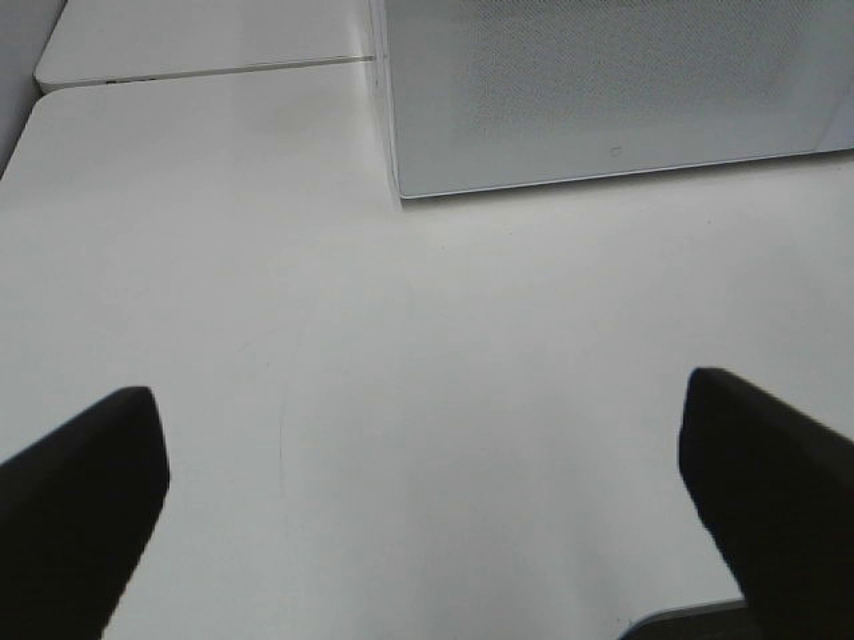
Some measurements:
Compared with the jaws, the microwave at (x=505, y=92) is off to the right.
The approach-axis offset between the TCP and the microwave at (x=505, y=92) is 15.1 inches.
